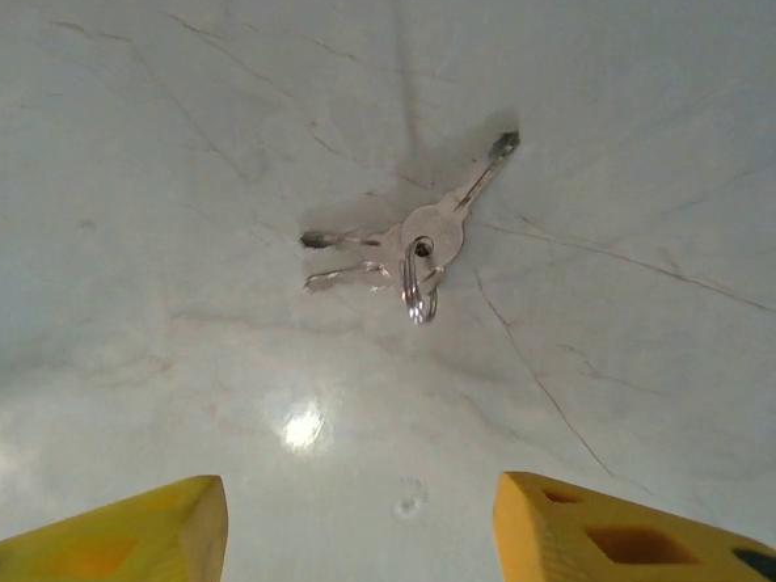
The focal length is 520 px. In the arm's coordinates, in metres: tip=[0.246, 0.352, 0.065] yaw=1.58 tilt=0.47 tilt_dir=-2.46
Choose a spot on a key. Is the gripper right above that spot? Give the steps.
Key: pixel (417, 239)
Where the gripper would land: (416, 415)
Offset right in the image ≈ 0.001 m
Offset up in the image ≈ 0.049 m
Image right, in the arm's axes = (cos(yaw), sin(yaw)) = (cos(1.58), sin(1.58)) = (-0.009, 1.000)
Image up, in the arm's axes = (-sin(yaw), cos(yaw)) = (-1.000, -0.009)
Move = offset right * image right + offset up * image up = 0.001 * (-0.009, 1.000) + 0.049 * (-1.000, -0.009) = (-0.049, 0.001) m
Goal = tip + move = (0.246, 0.352) + (-0.049, 0.001) = (0.197, 0.353) m
Distance to move = sqrt((-0.049)^2 + 0.001^2) = 0.049 m
Lined up (within 0.02 m)? 0.049 >= 0.02, so no
